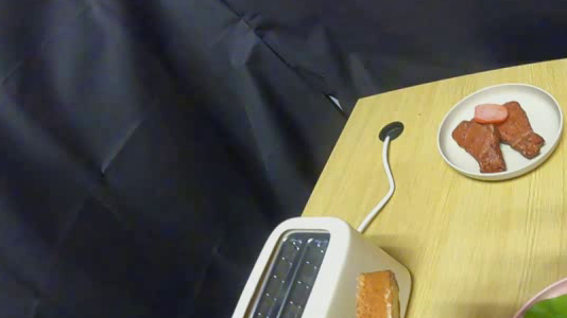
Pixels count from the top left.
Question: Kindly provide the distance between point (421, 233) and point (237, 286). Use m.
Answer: 0.658 m

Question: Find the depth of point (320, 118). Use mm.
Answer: Around 1095 mm.

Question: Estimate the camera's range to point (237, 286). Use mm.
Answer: Maybe 929 mm.

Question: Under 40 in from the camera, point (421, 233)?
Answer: Yep

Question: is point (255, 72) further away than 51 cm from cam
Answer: Yep

